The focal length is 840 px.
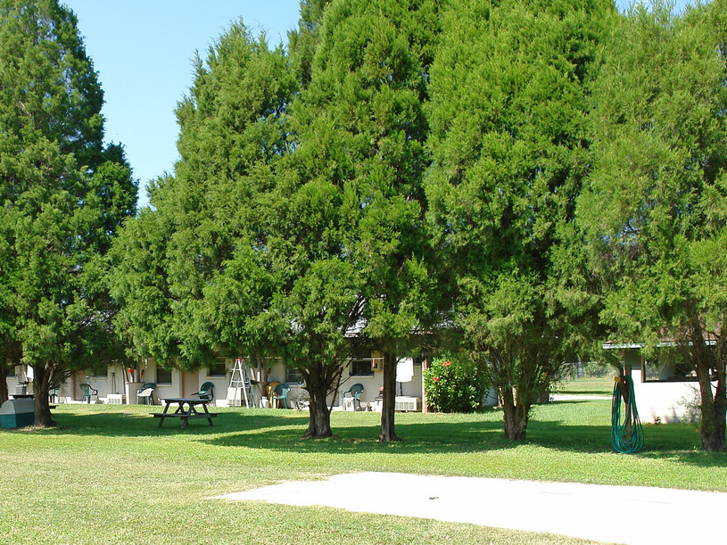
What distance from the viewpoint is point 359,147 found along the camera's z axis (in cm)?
1429

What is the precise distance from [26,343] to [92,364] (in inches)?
74.5

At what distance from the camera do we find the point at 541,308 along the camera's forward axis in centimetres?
1368

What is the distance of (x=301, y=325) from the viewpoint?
46.3 ft

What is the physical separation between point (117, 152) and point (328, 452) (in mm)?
10606

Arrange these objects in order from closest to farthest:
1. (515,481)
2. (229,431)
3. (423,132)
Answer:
(515,481) < (423,132) < (229,431)

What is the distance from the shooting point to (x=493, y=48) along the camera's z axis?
1387 cm

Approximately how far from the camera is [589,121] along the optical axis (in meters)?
12.9

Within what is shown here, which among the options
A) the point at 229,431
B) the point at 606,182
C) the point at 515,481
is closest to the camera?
the point at 515,481

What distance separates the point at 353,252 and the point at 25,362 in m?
9.25

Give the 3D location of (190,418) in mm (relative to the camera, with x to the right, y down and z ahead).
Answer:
(-4517, 3820, 21675)

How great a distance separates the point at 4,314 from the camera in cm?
1819

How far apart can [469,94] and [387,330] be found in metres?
4.01

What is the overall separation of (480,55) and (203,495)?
8535mm

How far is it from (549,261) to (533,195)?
1098 mm

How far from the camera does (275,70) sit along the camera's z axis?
15514 millimetres

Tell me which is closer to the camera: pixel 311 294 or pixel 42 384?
pixel 311 294

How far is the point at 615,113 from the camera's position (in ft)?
40.7

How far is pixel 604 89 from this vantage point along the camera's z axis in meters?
12.6

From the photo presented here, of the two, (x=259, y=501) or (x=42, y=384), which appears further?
(x=42, y=384)

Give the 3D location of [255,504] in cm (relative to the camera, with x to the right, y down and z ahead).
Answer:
(-104, 224, 805)

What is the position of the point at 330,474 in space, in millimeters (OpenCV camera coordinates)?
(-428, 2589, 10795)
